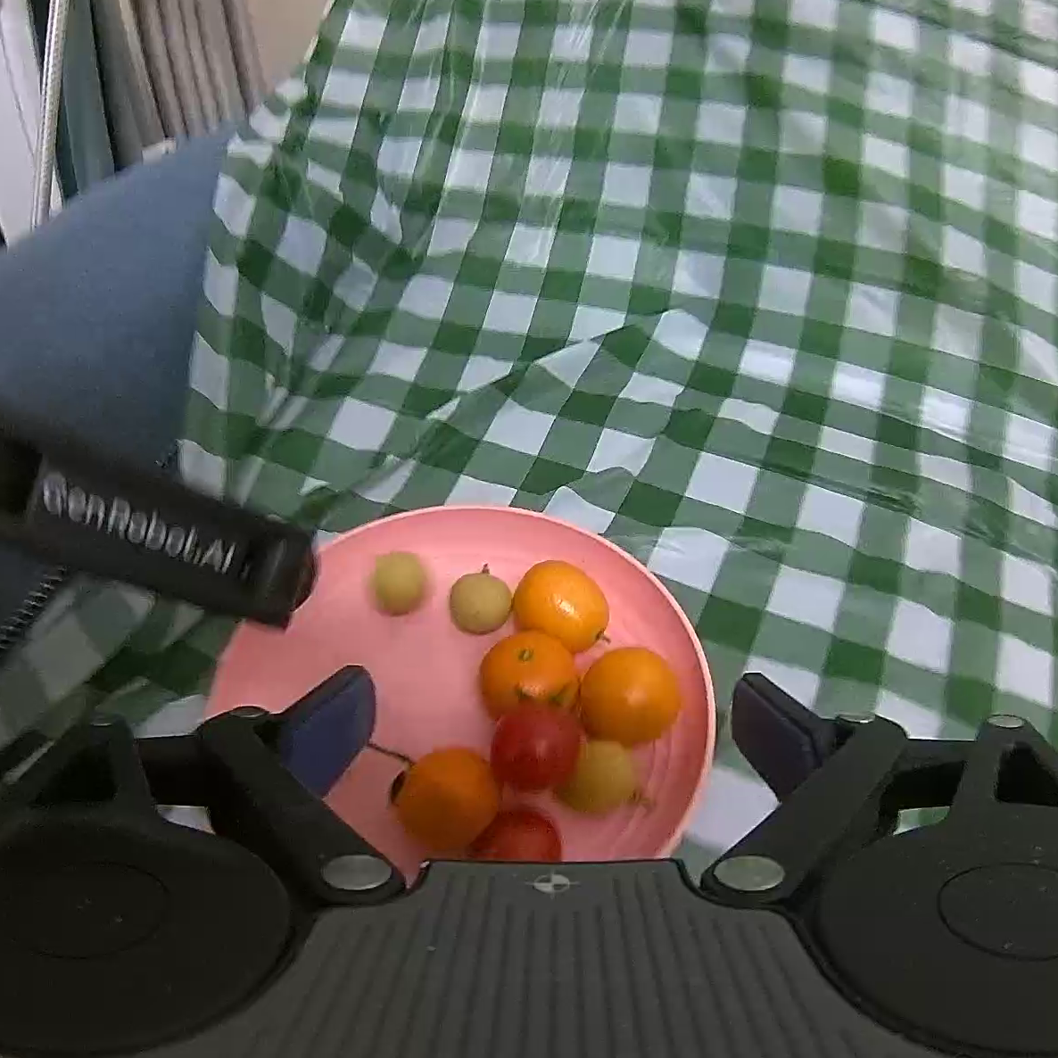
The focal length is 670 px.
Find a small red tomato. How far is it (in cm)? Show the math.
Position in the image: (533, 740)
Edges: (493, 738), (577, 757)
Span in pixels = sqrt((577 - 493)**2 + (757 - 738)**2) = 86 px
Physical span ~ 3.0 cm
Depth = focal length * physical span / span in pixels = 670 * 3.0 / 86 = 23.4 cm
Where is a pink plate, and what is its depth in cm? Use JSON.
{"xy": [419, 659], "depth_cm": 27.7}
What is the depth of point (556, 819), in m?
0.224
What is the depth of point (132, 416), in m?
0.301
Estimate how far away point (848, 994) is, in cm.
3.9
